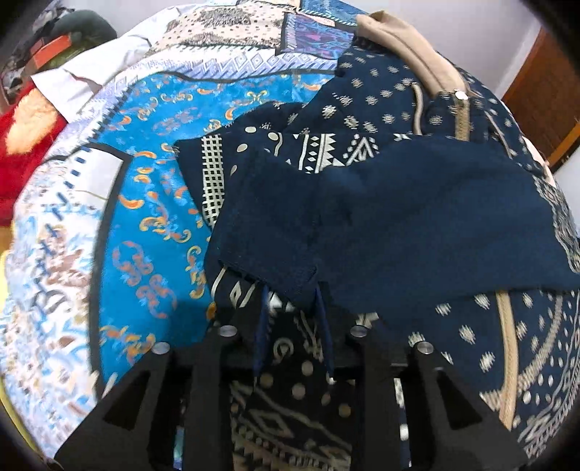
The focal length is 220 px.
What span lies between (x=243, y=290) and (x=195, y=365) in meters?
0.06

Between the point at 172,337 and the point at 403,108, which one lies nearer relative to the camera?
the point at 172,337

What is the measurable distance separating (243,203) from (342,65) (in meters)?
0.17

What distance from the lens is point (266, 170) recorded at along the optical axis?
0.13 meters

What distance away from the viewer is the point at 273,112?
16.0 cm

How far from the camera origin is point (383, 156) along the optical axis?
0.444ft

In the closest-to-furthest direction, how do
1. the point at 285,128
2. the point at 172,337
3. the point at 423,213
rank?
the point at 172,337, the point at 423,213, the point at 285,128

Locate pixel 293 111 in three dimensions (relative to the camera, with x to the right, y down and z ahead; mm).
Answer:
(2, -99, 161)

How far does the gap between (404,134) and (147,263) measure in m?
0.21

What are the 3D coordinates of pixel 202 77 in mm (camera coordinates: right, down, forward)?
(-89, -159, 173)

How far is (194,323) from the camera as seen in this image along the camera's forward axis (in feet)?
0.36

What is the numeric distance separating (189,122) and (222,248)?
11.7 cm

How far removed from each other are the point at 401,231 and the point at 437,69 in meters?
0.20

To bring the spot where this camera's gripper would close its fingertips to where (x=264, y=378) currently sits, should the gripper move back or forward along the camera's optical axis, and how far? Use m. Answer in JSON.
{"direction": "back", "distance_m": 0.022}

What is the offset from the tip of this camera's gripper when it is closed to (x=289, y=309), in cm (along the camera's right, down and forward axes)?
(0.0, 0.6, -1.5)

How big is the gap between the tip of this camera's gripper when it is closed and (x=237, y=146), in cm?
10.0

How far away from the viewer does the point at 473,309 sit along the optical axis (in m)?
0.10

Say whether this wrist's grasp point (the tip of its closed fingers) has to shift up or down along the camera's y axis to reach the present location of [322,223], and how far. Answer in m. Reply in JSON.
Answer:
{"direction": "up", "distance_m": 0.041}

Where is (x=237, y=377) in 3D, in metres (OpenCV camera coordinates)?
(-0.018, 0.049, 0.063)

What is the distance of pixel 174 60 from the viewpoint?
0.601 feet

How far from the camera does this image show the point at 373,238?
0.12 meters

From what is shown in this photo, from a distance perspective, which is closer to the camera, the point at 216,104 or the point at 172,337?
the point at 172,337

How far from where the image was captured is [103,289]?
7.7 centimetres

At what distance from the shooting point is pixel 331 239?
0.412 ft

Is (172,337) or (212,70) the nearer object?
(172,337)

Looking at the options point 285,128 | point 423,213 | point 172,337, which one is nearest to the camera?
point 172,337

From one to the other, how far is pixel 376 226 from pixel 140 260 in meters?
0.13
